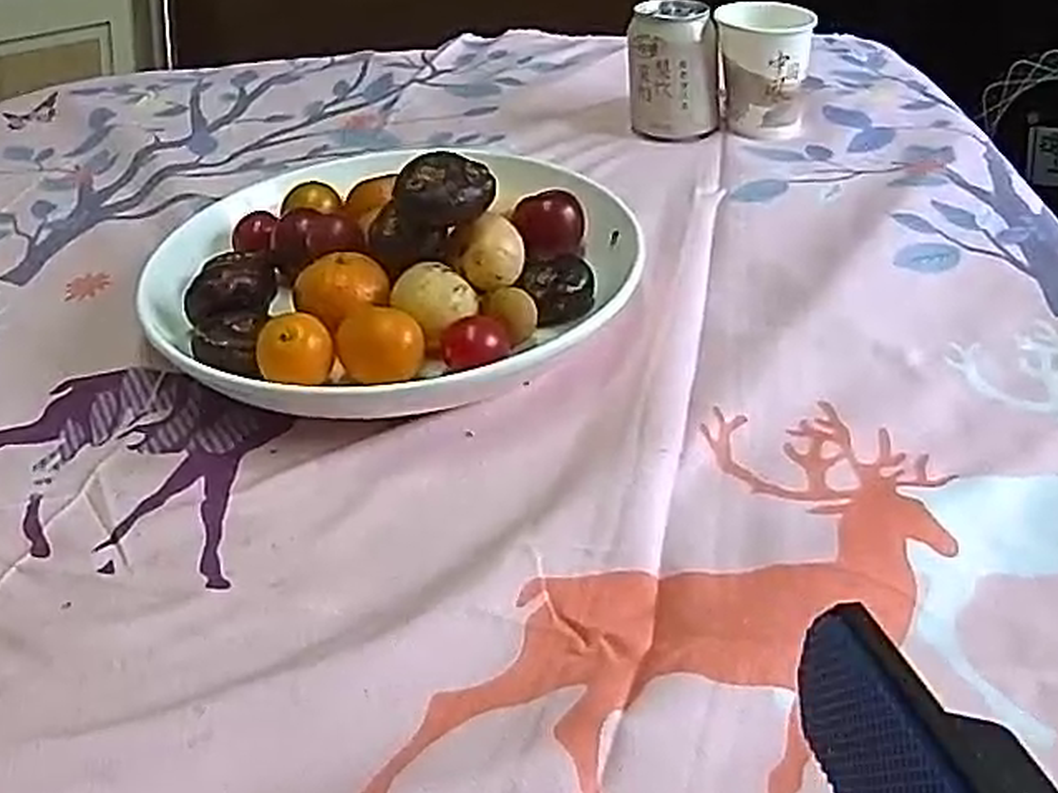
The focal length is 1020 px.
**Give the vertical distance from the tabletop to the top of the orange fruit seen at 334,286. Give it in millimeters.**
47

